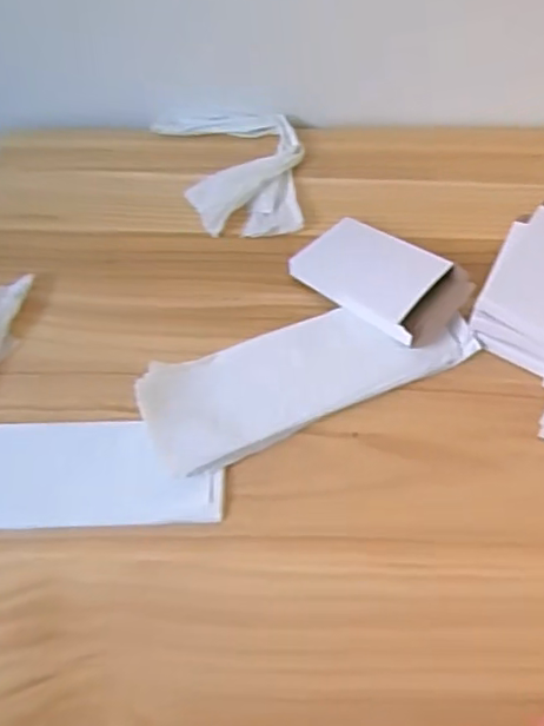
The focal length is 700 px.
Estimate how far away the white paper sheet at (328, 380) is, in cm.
57.6
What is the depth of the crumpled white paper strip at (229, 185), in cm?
74.4
